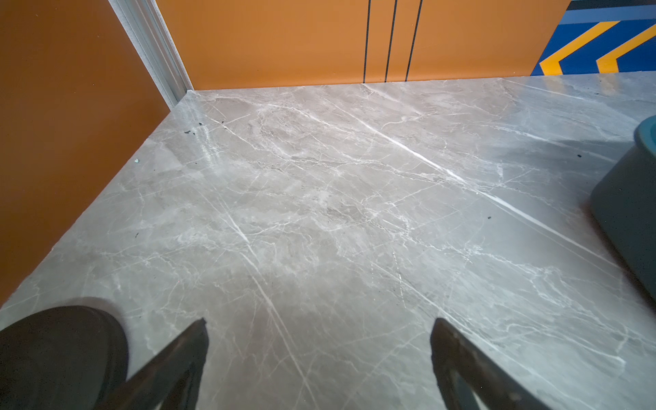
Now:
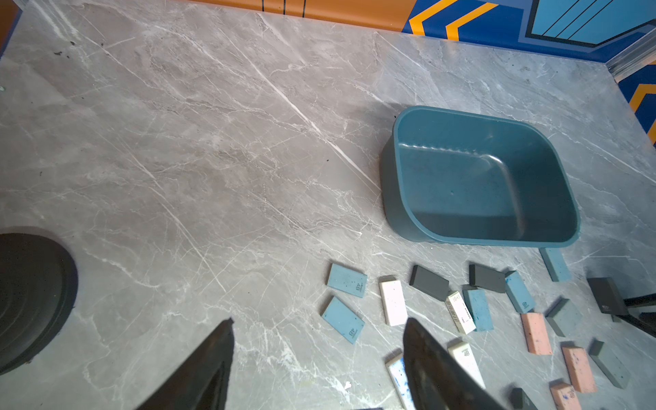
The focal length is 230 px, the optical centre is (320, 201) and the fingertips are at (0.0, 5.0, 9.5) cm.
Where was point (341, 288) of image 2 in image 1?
out of view
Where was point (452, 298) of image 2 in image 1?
out of view
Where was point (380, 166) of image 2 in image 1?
[595, 226]
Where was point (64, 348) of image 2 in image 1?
out of view
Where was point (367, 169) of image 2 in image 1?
[569, 231]
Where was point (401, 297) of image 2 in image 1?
out of view
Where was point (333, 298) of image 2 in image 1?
out of view
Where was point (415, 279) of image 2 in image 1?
out of view
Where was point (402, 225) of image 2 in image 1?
out of view
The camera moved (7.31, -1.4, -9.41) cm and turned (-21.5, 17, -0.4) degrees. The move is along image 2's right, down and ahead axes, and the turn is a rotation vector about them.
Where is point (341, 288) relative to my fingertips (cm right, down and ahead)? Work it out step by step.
In image 1: out of view, so can't triangulate
Depth by eye ≈ 25.9 cm
Right of the camera ≈ 2.3 cm
Down from the camera ≈ 9.2 cm
Offset = (right, down, depth) − fingertips = (2.3, 9.2, 25.9) − (0.0, 5.0, 9.5) = (2.3, 4.2, 16.4) cm
Is that point where the fingertips would close? no
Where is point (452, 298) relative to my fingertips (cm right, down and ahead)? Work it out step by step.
In image 1: out of view, so can't triangulate
Depth by eye ≈ 27.7 cm
Right of the camera ≈ 15.9 cm
Down from the camera ≈ 11.0 cm
Offset = (right, down, depth) − fingertips = (15.9, 11.0, 27.7) − (0.0, 5.0, 9.5) = (15.9, 6.0, 18.2) cm
Is that point where the fingertips would close? no
